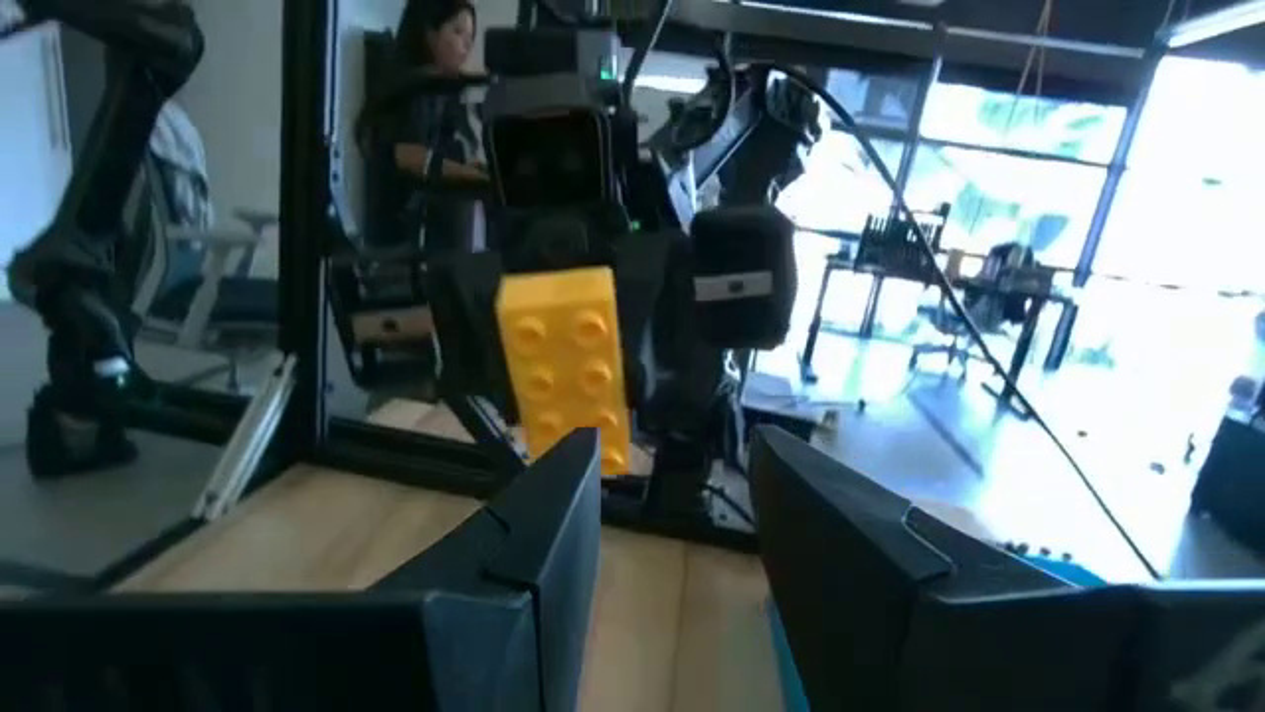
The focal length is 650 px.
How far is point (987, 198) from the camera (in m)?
3.932
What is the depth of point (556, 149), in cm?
25.4
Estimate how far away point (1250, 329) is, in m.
3.366
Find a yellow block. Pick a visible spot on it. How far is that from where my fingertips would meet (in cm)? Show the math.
Where the fingertips would meet: at (691, 462), depth: about 10.9 cm
Yellow block: at (556, 305), depth: about 17.7 cm
Forward = object depth - fingertip depth = 17.7 - 10.9 = 6.8 cm
Right of the fingertips: about -3.0 cm
Down from the fingertips: about -3.1 cm
Straight-line distance = sqrt(forward^2 + right^2 + down^2) = sqrt(6.8^2 + (-3.0)^2 + (-3.1)^2) = 8.1 cm
